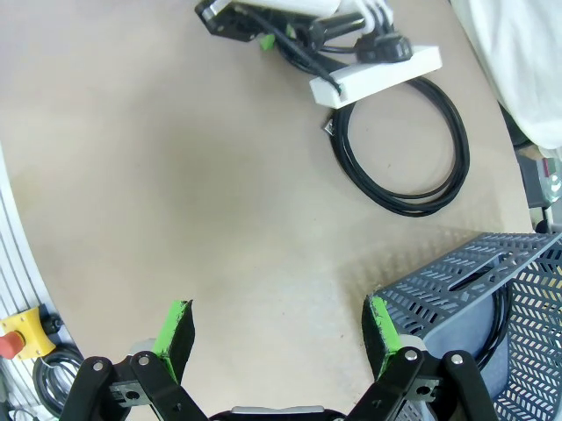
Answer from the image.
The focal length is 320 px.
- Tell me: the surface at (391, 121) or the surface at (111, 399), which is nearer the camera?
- The surface at (111, 399).
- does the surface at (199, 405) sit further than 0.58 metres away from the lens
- No.
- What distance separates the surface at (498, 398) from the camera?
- 0.355 metres.
